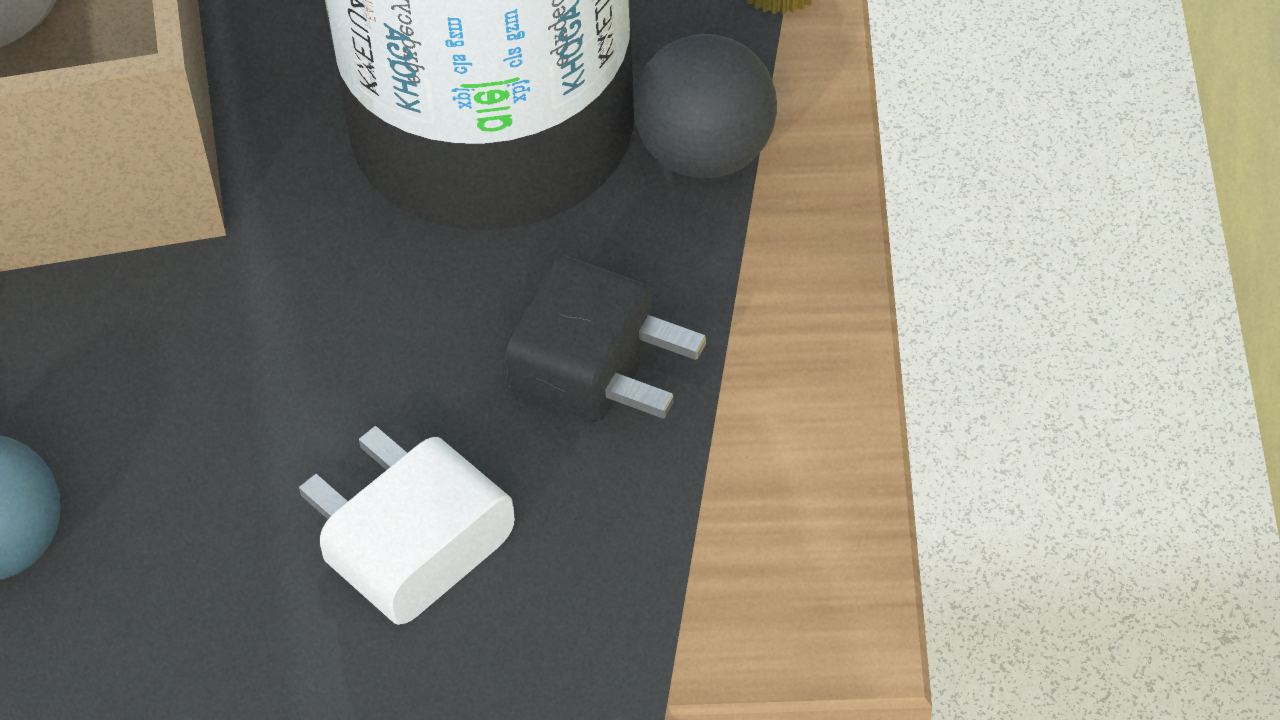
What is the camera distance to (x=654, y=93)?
806 millimetres

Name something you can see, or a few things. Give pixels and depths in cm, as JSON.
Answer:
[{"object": "charger", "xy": [411, 524], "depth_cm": 73.6}]

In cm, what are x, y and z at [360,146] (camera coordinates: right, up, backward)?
(-8.4, 6.4, -82.4)

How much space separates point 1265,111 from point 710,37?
811 mm

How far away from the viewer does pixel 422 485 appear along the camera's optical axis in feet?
2.439

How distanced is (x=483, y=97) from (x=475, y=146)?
0.022 m

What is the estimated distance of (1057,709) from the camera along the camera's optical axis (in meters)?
1.494

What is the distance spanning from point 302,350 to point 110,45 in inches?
5.37

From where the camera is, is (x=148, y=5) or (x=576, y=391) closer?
(x=576, y=391)

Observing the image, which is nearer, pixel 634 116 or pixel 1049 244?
pixel 634 116

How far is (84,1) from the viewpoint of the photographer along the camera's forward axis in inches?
34.59

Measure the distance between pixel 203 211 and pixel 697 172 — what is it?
0.146 meters

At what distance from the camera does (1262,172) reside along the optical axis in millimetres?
1564

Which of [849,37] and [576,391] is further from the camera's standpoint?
[849,37]

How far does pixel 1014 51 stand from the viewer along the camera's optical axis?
69.76 inches

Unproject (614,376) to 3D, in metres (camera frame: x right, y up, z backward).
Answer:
(-0.007, -0.005, -0.772)

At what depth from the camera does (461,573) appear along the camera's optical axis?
75.0 cm

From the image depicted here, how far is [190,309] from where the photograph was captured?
0.809m
